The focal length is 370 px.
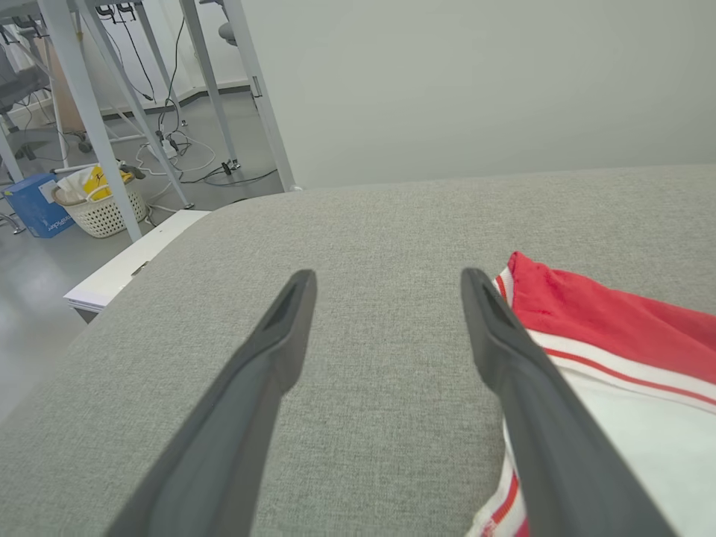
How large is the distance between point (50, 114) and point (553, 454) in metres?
3.443

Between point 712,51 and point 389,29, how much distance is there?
457mm

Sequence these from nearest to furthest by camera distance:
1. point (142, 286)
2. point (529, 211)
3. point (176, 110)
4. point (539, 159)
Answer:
point (529, 211)
point (142, 286)
point (539, 159)
point (176, 110)

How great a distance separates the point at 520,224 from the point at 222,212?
1.192 feet

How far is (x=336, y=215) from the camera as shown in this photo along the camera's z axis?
38.7cm

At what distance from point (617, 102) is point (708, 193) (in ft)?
0.986

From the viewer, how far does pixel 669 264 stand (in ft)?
0.786

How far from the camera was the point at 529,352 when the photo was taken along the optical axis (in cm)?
7.4

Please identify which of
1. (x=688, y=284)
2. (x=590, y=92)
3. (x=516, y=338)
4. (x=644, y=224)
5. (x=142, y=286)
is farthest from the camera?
(x=590, y=92)

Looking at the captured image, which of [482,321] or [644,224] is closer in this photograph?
[482,321]

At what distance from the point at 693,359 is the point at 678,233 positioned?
0.139 m

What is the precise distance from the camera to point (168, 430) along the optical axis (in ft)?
0.747

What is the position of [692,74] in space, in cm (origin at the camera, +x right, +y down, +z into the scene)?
(48.2, -28.0, 47.2)

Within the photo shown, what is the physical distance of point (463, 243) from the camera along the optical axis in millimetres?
302

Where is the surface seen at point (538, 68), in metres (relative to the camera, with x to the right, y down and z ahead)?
(0.273, -0.301, 0.518)

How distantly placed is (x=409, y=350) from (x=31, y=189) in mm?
1728

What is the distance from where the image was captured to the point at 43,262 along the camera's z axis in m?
1.337

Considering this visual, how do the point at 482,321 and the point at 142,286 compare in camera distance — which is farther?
the point at 142,286

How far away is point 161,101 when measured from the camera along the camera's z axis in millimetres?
2569

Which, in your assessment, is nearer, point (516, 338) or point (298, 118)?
point (516, 338)

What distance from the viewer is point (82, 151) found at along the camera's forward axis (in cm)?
233.2

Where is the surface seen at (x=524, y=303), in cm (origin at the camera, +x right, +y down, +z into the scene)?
(9.9, 2.1, 21.0)

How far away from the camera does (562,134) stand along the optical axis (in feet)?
1.867
